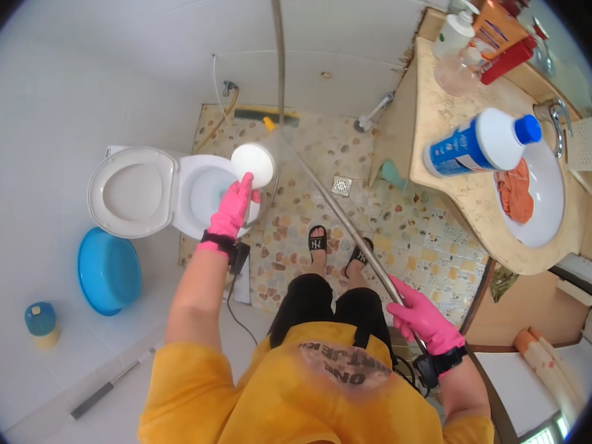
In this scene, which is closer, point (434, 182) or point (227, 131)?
point (434, 182)

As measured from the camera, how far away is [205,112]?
1232 mm

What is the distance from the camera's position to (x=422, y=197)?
3.511 feet

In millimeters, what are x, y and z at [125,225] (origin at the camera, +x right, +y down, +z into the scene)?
(-642, 7, 684)

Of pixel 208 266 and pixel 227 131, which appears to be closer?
pixel 208 266

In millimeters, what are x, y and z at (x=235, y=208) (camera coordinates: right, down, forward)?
(-124, -28, 456)

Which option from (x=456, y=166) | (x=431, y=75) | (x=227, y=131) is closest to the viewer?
(x=456, y=166)

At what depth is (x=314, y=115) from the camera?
1129 millimetres

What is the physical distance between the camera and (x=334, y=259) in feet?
3.96

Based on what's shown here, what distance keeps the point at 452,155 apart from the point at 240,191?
0.39 meters

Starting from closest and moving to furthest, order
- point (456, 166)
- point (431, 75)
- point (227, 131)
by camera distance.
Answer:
point (456, 166) < point (431, 75) < point (227, 131)

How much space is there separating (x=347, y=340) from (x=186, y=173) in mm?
903

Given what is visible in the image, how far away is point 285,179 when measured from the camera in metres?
1.21

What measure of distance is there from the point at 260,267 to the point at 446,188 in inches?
43.05

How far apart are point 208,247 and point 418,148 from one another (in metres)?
0.44

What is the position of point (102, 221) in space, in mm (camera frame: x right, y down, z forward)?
(-673, -12, 580)

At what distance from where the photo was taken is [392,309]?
14.87 inches

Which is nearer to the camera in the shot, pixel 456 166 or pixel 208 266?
pixel 456 166

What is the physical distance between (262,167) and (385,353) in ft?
1.47

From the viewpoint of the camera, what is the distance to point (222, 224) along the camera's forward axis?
17.08 inches

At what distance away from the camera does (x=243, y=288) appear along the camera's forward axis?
1311 millimetres

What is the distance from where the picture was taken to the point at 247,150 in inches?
16.67

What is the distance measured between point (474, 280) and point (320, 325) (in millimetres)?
1245
